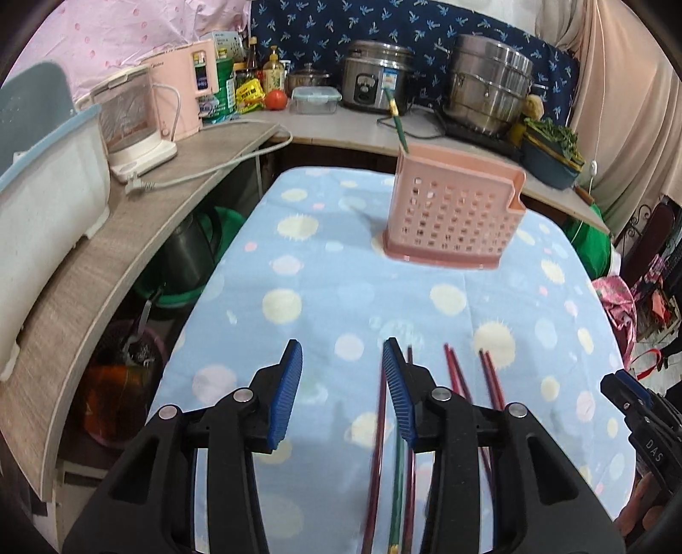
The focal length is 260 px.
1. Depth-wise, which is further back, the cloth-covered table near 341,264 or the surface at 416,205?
cloth-covered table near 341,264
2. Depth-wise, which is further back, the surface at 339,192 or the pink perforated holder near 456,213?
surface at 339,192
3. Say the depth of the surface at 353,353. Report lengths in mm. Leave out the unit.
258
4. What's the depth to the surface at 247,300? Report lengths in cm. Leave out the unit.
29
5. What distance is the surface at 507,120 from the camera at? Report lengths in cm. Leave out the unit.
58
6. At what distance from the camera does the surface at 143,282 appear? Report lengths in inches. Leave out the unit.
18
